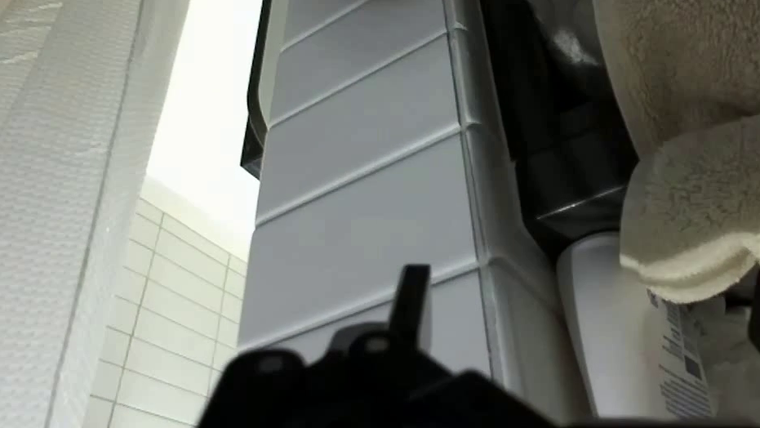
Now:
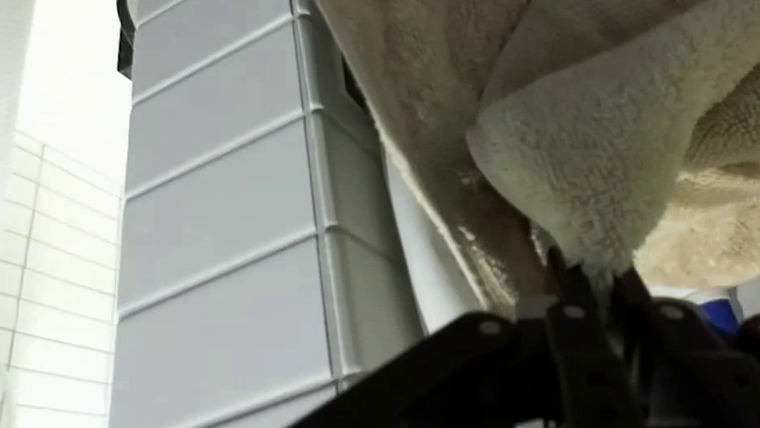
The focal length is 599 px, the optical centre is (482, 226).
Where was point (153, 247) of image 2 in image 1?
out of view
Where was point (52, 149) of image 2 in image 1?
[172, 218]
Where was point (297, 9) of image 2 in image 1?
[466, 119]
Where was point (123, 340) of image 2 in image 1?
out of view
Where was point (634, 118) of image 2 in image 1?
out of view
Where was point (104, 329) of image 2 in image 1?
[199, 403]
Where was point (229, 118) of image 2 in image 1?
[375, 259]
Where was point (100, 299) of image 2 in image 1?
[198, 371]
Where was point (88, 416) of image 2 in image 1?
out of view
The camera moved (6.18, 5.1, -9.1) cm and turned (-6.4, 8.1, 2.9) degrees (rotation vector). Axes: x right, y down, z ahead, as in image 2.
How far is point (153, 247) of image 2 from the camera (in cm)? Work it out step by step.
Match in image 1: out of view, so can't triangulate
Depth by eye ~ 32.5 cm
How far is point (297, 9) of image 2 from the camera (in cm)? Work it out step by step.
Match in image 1: (466, 119)
Lens distortion: small
With the camera's turn undone = (466, 119) rotated by (6.4, -8.1, -2.9) degrees = (371, 49)
Shift in x = 371 - 297 = 74 px
Pixels from centre = 371 - 482 = -111 px
Depth = (focal length * move right - pixels from centre * move ahead) / shift = (599 * 6.18 - (-111) * (-9.1)) / 74 = (3701.82 - 1010.1) / 74 = 2691.72 / 74 = 36.4 cm
